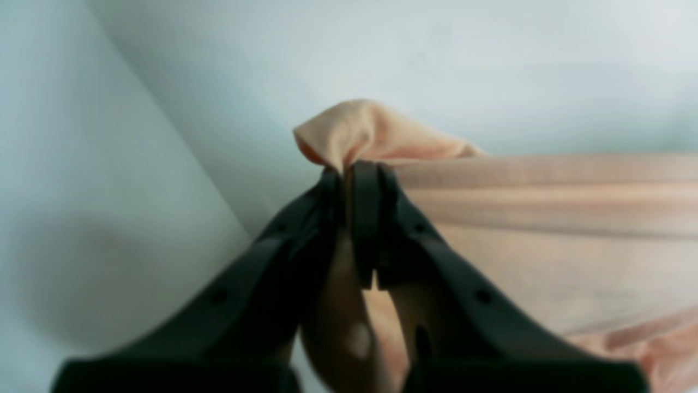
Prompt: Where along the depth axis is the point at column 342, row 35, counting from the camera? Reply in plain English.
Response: Somewhere near 44.9 cm.

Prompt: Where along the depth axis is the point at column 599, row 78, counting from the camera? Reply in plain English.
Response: Somewhere near 52.9 cm.

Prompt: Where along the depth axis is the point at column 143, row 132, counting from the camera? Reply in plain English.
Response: Somewhere near 46.3 cm.

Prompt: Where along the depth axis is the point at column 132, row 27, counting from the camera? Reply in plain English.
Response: Somewhere near 42.4 cm.

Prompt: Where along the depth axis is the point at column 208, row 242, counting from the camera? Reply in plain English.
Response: Somewhere near 57.0 cm.

